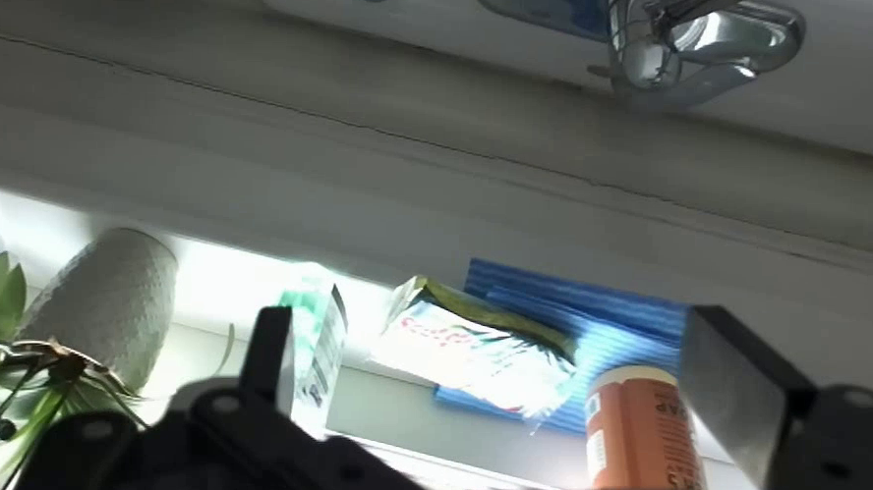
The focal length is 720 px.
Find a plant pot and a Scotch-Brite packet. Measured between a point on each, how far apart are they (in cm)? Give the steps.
Plant pot: at (101, 307), depth ≈ 42.8 cm
Scotch-Brite packet: at (464, 344), depth ≈ 45.8 cm
Difference across the image ≈ 22.1 cm
Depth difference = 45.8 - 42.8 = 3.0 cm
Total distance = sqrt(difference across the image^2 + depth difference^2) = sqrt(22.1^2 + 3.0^2) = 22.3 cm
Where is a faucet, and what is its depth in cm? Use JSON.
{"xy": [666, 25], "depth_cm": 50.0}
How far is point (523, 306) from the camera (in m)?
0.457
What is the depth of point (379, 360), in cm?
48.9
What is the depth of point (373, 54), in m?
0.624
